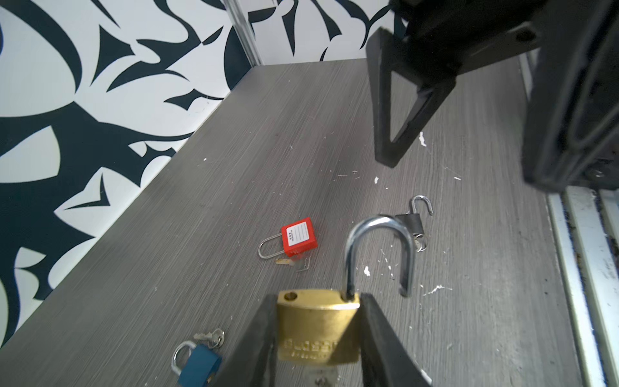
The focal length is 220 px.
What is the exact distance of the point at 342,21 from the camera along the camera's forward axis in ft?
1.99

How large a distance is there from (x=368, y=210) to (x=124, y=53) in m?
0.60

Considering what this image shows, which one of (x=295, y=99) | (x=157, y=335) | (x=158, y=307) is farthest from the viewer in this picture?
(x=295, y=99)

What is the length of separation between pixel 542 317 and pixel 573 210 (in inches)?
5.28

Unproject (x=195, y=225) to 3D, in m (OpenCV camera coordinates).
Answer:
(-0.222, 0.069, 0.393)

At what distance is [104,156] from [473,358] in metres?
0.69

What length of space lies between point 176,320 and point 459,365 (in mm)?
346

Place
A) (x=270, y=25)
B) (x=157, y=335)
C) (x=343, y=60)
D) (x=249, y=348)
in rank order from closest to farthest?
(x=249, y=348) < (x=157, y=335) < (x=343, y=60) < (x=270, y=25)

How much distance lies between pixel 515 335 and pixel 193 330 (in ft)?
1.20

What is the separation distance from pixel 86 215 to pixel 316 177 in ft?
1.59

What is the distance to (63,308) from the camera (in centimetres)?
35.9

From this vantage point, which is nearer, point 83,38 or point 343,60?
point 83,38

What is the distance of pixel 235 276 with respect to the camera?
1.035 ft

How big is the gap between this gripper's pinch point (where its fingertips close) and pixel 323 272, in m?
0.20

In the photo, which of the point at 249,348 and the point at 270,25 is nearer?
the point at 249,348

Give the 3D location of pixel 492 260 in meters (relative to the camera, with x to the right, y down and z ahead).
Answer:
(0.202, 0.082, 0.250)

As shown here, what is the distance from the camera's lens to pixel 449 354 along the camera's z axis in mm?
213

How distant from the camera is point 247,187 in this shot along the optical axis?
1.365 ft

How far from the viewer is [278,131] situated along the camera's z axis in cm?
49.6

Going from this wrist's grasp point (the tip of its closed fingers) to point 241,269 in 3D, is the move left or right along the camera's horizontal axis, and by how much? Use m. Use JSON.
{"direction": "left", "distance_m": 0.113}

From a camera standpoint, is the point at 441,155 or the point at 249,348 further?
the point at 441,155

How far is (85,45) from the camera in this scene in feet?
1.36

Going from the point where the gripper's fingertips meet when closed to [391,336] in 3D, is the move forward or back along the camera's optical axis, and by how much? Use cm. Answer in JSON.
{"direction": "back", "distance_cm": 2.5}

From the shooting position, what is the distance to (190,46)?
1.937 ft

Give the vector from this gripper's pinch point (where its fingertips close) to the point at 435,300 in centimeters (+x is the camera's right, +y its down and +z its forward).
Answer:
(13.2, 7.0, 14.7)

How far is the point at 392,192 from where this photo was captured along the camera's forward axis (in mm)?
332

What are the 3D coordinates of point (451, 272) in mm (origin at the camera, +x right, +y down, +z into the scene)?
(157, 95, 253)
